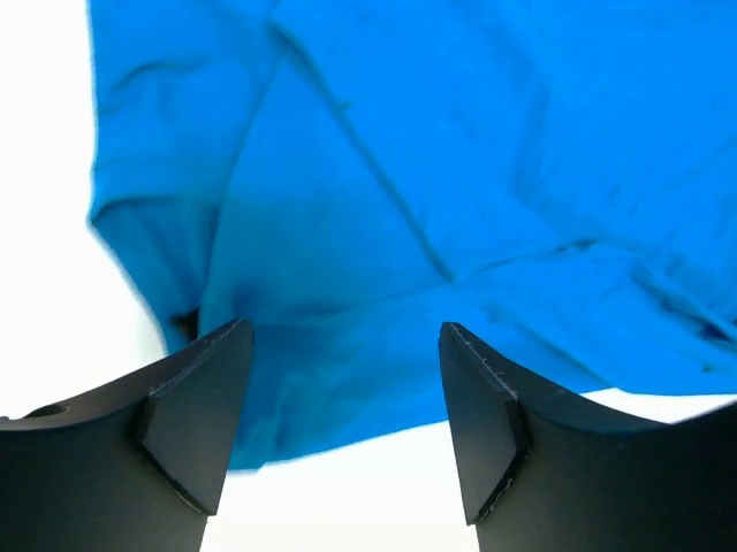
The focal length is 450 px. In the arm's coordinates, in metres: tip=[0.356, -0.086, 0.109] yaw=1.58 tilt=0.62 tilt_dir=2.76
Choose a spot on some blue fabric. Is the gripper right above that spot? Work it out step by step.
Blue fabric: at (461, 173)
Going straight down, the gripper lands at: (304, 259)
Offset right in the image ≈ 0.086 m
Offset up in the image ≈ 0.042 m
Image right, in the arm's axes = (cos(yaw), sin(yaw)) = (cos(1.58), sin(1.58)) = (-0.009, 1.000)
Image up, in the arm's axes = (-sin(yaw), cos(yaw)) = (-1.000, -0.009)
Move = offset right × image right + offset up × image up = 0.086 × (-0.009, 1.000) + 0.042 × (-1.000, -0.009) = (-0.043, 0.086) m
Goal = tip + move = (0.356, -0.086) + (-0.043, 0.086) = (0.313, 0.000) m
Length of the move = √((-0.043)² + 0.086²) = 0.096 m
Lined up (within 0.02 m)? 0.096 ≥ 0.02, so no
